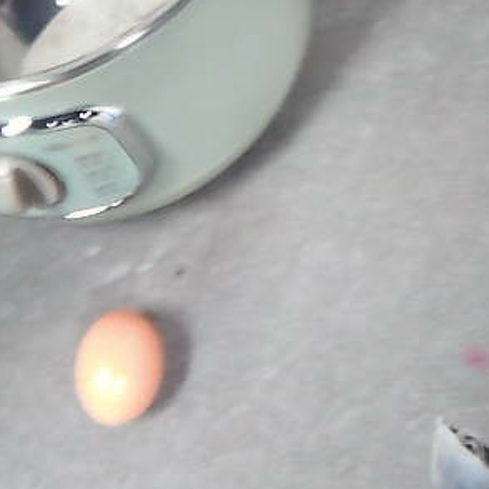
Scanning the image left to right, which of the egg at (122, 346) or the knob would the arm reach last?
The egg.
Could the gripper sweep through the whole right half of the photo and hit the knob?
No.
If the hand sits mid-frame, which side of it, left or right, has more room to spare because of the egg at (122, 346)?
Right.
